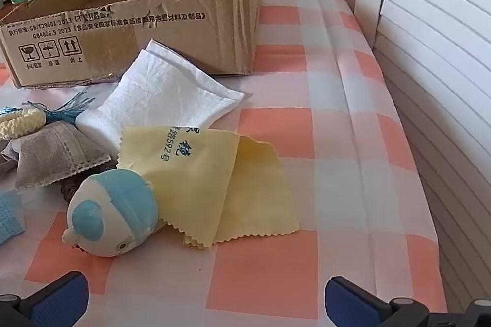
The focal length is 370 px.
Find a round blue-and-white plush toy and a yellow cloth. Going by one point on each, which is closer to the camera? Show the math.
Round blue-and-white plush toy: pixel (112, 214), depth ≈ 17.7 cm
Yellow cloth: pixel (216, 174), depth ≈ 20.4 cm
Compare the depths: 17.7 < 20.4
Closer to the camera: round blue-and-white plush toy
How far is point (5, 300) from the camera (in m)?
0.086
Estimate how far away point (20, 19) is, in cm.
33.5
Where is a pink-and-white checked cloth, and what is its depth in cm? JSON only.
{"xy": [260, 288], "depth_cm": 18.4}
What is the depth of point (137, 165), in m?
0.219
